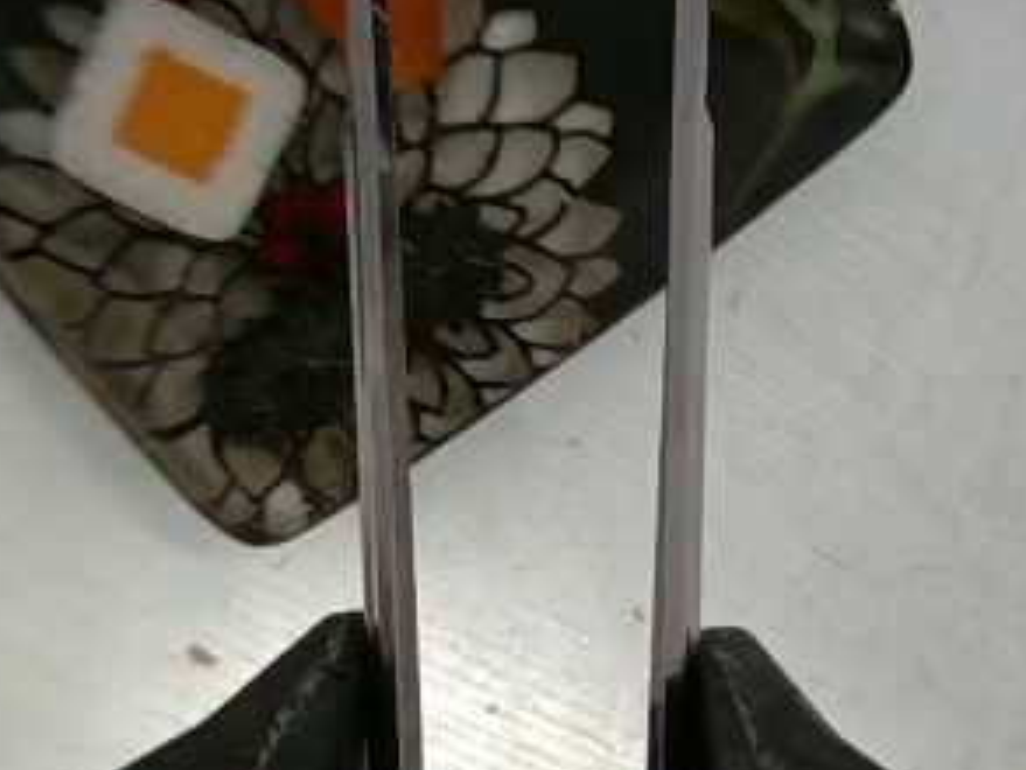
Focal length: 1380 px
### Which side border of the image, left or right, has less space between it and the food at 176,120?
left

### Which side border of the image, left or right, has more space between it and the food at 176,120?
right

